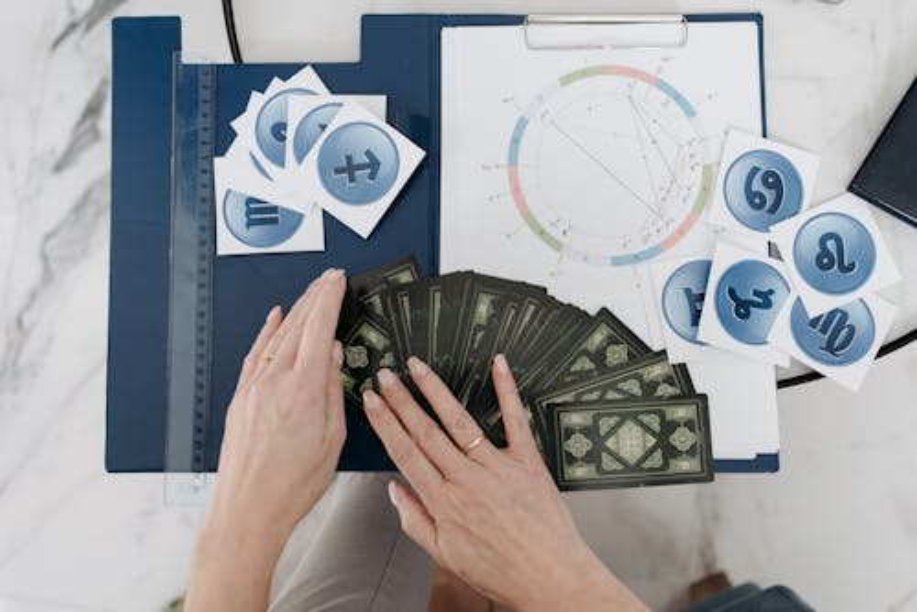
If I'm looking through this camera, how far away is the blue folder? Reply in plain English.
Estimated at 83.8 cm.
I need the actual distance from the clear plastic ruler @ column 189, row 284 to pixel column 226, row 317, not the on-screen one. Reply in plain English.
Roughly 3.3 cm.
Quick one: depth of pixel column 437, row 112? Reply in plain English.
I'd estimate 84.4 cm.
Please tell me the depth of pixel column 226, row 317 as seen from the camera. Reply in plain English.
Maybe 83.6 cm.
